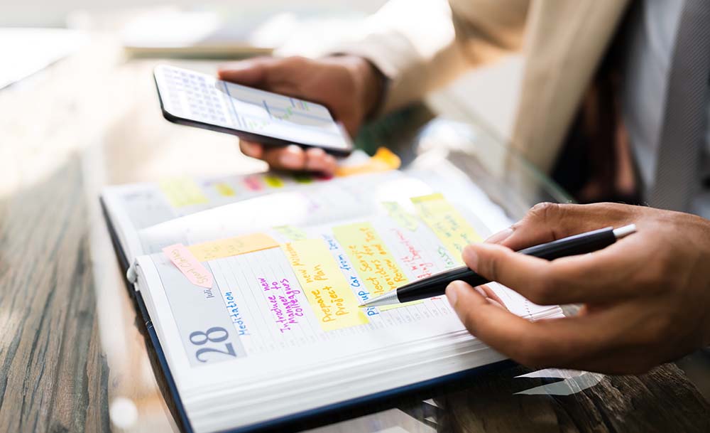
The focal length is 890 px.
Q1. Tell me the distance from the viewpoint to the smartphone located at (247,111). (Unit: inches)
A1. Around 23 in.

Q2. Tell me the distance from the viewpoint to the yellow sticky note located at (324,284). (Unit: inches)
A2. Around 18 in.

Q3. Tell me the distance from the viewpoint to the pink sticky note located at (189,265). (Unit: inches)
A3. Around 19 in.

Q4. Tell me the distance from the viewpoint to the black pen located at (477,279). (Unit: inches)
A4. Around 18 in.

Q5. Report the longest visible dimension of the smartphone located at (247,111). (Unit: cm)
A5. About 13 cm, I think.

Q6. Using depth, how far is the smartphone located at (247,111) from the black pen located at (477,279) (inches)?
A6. Roughly 9 in in a straight line.

